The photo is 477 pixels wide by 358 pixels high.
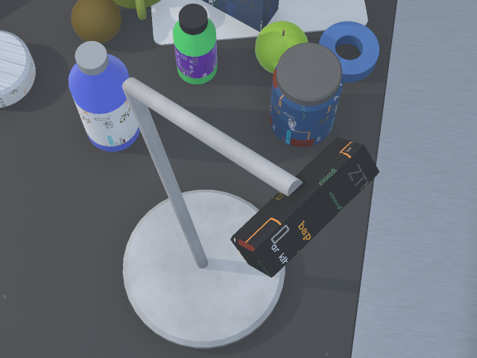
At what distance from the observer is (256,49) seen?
0.96 m

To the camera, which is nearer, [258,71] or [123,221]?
[123,221]

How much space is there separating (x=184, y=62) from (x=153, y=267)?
0.23 metres

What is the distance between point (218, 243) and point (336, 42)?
0.28 m

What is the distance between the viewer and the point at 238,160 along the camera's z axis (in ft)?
1.69

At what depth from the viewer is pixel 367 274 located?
159.4 centimetres

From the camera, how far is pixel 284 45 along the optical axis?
941 millimetres

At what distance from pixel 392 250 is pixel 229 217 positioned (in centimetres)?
76.8

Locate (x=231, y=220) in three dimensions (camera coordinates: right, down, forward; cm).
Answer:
(-0.7, 4.4, 90.8)

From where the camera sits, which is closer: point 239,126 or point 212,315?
point 212,315

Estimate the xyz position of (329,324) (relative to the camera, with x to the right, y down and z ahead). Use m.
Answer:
(0.093, 0.150, 0.887)

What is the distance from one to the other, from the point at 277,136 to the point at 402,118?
2.653 feet

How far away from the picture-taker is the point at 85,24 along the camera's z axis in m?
0.96

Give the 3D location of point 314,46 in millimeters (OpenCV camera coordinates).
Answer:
(77, -134, 869)

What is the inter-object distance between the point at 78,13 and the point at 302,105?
285 millimetres

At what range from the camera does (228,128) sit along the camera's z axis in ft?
3.17

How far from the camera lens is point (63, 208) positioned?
930 mm

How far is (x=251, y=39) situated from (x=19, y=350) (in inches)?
17.06

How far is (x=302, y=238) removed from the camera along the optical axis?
0.48 meters

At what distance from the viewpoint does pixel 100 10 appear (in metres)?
0.95
